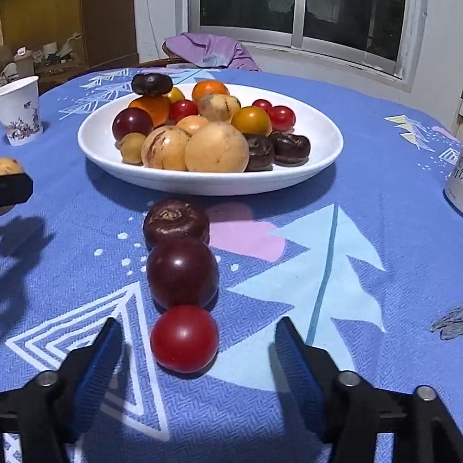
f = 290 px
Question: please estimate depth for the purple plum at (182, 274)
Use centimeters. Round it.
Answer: 13cm

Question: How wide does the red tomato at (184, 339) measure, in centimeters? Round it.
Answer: 3cm

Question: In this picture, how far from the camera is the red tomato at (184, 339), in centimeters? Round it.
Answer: 12cm

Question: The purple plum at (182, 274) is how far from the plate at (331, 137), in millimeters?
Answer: 214mm

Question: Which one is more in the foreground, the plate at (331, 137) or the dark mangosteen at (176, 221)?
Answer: The dark mangosteen

